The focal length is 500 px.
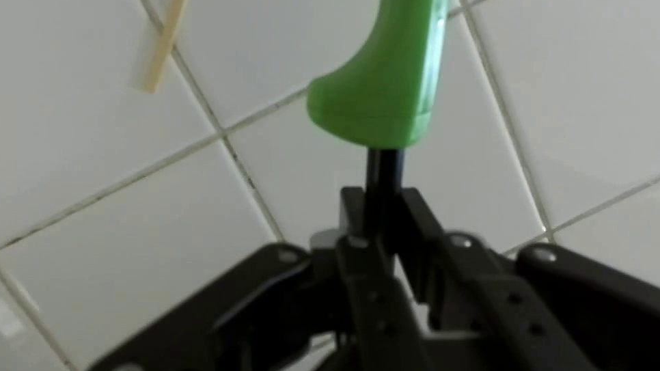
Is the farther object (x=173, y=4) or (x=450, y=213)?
(x=450, y=213)

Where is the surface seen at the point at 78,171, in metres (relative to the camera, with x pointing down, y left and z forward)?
(-0.006, 0.103, 0.197)

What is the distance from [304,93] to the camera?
20.3 centimetres

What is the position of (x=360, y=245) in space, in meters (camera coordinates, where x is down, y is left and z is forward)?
(0.015, -0.007, 0.128)

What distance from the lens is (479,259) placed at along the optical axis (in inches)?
4.90

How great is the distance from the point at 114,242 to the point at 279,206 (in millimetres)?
72

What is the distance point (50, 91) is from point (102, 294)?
9.0 cm

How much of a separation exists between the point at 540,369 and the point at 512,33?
16.4 centimetres

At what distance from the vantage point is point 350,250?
126mm

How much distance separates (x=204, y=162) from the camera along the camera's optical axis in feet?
0.672

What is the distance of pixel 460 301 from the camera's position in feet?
0.369

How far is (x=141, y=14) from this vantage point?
183 mm

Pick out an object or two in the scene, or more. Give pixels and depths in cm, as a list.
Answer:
- thin pale stick (177, 7): 18.5 cm
- green handle (402, 55): 13.4 cm

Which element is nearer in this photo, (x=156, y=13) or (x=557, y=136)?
(x=156, y=13)

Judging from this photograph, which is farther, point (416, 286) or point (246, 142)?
point (246, 142)

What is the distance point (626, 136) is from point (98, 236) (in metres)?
0.235

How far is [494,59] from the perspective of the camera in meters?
0.212

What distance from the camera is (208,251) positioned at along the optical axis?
0.712ft
